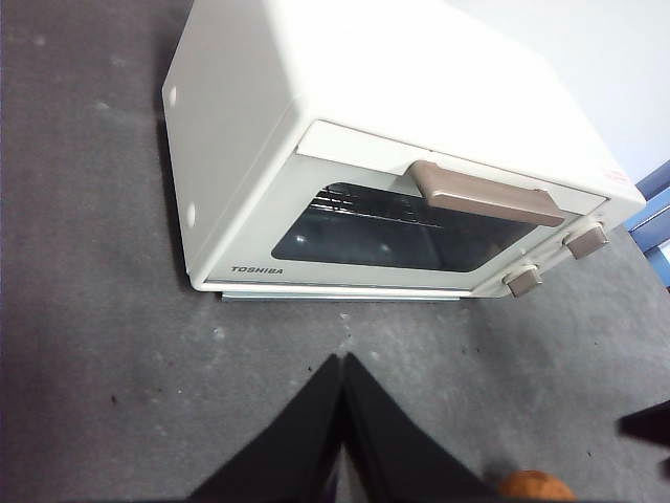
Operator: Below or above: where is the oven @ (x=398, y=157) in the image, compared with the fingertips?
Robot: above
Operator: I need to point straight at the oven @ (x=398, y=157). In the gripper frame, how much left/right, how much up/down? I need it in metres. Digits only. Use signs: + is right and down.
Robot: [0.03, -0.03]
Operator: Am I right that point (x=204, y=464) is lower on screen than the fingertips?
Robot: yes
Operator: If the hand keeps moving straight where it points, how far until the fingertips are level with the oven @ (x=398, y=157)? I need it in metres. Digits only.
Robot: 0.17
